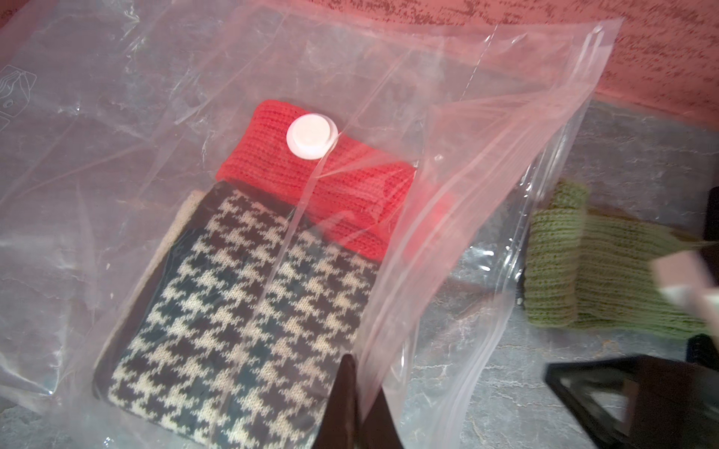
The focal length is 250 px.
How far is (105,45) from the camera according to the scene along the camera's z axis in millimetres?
326

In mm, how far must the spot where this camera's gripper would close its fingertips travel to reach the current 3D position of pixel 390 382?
174

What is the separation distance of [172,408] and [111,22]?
1.489 feet

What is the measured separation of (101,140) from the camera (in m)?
0.291

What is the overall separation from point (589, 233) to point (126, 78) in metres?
0.572

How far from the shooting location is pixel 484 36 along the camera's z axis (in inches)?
13.44

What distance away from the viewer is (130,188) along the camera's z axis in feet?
0.913

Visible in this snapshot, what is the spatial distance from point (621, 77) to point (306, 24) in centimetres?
43.5

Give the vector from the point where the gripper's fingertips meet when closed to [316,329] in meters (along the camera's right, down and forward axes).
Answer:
(-0.034, 0.033, 0.111)

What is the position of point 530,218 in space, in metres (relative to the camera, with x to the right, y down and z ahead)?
(0.201, -0.004, 0.292)

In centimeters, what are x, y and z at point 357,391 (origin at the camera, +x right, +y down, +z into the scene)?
(0.0, 4.7, 7.4)

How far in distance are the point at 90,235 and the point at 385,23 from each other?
17.28 inches

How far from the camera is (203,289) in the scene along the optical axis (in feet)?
0.678

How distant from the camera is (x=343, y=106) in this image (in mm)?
322

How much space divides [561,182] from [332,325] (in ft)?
0.953

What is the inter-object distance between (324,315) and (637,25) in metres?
0.453

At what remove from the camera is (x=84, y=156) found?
28.5 cm

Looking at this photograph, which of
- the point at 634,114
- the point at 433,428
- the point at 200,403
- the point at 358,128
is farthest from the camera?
the point at 634,114

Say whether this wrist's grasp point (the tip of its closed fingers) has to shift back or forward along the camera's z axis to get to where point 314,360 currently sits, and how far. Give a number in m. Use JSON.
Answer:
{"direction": "forward", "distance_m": 0.105}

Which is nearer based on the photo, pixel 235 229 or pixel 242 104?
pixel 235 229

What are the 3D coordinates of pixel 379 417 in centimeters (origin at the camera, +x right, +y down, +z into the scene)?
(0.6, 4.7, 6.5)

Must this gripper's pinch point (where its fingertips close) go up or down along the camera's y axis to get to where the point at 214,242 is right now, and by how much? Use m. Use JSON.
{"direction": "up", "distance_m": 0.034}

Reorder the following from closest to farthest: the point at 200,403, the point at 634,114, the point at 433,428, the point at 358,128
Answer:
the point at 200,403 < the point at 433,428 < the point at 358,128 < the point at 634,114

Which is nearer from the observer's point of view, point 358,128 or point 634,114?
point 358,128

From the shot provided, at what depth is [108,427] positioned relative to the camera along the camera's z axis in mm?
218

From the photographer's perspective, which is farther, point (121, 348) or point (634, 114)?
point (634, 114)

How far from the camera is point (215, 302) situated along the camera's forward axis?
20.5 centimetres
